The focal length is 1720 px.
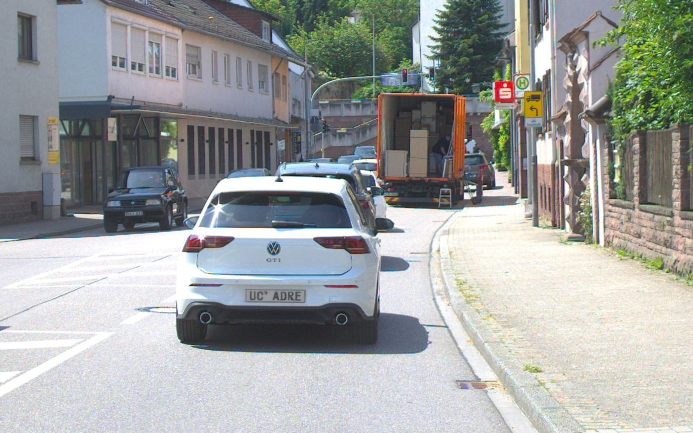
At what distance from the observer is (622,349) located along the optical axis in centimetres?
1371

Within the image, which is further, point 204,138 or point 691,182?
point 204,138

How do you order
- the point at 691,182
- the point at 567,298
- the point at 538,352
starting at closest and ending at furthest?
the point at 538,352 → the point at 567,298 → the point at 691,182

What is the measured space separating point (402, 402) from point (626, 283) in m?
9.81

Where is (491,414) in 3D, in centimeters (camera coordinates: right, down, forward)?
(91, 123, 1081)

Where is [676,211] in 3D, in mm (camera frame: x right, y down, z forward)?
(4229, -67, 22078)

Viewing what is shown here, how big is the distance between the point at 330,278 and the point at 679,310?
4.21m

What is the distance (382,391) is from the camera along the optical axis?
38.9 feet

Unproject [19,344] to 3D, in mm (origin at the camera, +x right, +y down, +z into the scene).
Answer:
(-2772, 1078, 14570)

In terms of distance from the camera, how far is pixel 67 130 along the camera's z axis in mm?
51622

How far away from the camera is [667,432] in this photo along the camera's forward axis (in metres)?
9.48

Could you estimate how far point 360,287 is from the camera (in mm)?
14313

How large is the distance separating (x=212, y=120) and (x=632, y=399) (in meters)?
60.0

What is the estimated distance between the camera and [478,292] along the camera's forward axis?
2020cm

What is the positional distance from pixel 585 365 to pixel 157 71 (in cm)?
4988

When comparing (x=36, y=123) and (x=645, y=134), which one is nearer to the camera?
(x=645, y=134)

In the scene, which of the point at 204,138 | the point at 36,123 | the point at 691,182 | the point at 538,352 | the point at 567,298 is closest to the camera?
the point at 538,352

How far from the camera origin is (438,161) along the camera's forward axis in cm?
5921

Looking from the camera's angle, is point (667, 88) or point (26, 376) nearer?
point (26, 376)

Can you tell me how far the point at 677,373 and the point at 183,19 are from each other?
53461mm

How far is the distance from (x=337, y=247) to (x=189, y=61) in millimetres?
52303

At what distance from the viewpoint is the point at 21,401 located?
11091 millimetres

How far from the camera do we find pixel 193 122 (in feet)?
221
